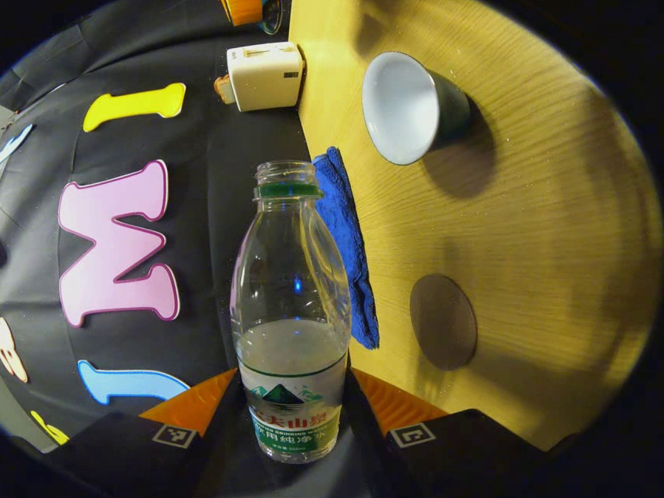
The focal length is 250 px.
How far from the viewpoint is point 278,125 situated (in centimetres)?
51.6

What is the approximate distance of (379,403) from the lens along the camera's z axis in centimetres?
9.4

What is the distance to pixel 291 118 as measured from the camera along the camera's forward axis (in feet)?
1.744

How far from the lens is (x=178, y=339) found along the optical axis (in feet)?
1.208

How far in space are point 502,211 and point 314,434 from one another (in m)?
0.170

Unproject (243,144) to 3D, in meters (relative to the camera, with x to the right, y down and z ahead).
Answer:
(-0.183, -0.259, 0.475)

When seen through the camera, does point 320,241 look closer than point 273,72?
Yes

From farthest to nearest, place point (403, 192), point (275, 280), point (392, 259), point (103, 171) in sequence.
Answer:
point (103, 171), point (392, 259), point (403, 192), point (275, 280)

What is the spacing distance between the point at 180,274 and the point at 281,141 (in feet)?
1.267

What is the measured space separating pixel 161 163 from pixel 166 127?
0.122 meters

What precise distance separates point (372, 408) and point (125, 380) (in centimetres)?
52.4

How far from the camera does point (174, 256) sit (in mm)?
392

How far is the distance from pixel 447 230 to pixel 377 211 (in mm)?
114

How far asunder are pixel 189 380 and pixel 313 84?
0.699 metres

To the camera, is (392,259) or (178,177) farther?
(178,177)

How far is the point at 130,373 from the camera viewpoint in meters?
0.312

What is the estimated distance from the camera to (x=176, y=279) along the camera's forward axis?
38.6 cm

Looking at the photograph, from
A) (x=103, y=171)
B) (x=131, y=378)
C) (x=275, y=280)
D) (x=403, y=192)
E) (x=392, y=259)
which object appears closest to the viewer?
(x=275, y=280)

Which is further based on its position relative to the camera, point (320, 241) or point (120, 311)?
point (120, 311)

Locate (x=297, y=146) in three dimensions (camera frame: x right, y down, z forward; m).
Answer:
(-0.069, -0.265, 0.523)

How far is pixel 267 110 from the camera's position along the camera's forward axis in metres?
0.516

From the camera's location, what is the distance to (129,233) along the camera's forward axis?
361 mm

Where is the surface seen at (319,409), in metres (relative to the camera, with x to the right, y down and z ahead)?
(-0.002, 0.090, 0.100)
